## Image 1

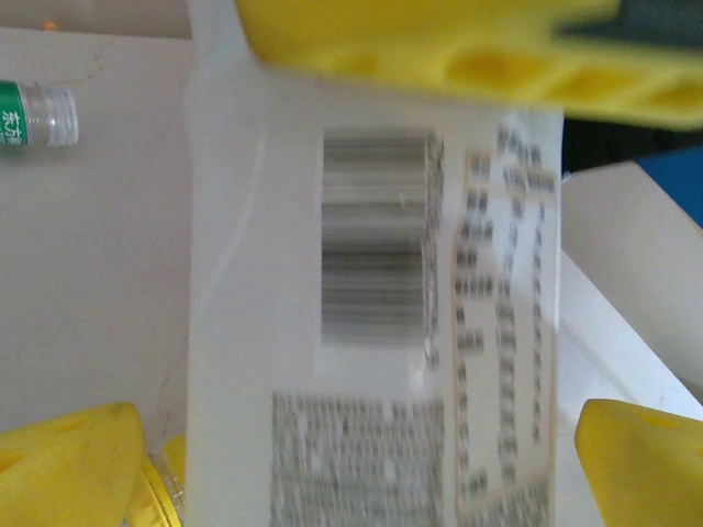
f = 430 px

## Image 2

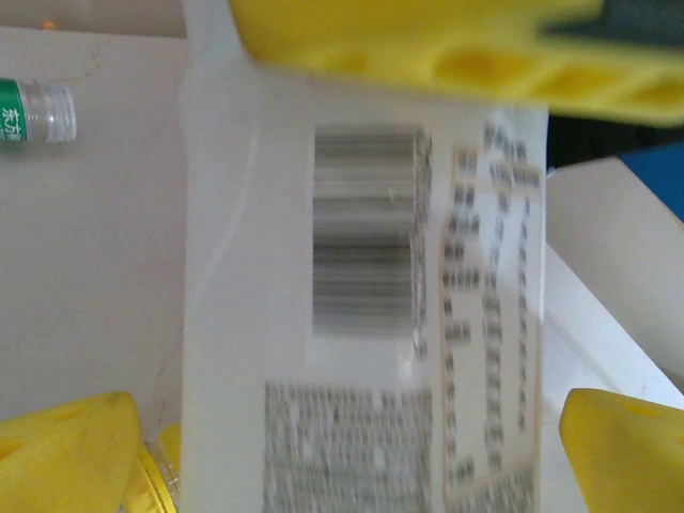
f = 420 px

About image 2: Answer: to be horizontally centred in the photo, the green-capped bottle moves right.
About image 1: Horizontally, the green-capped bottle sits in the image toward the left.
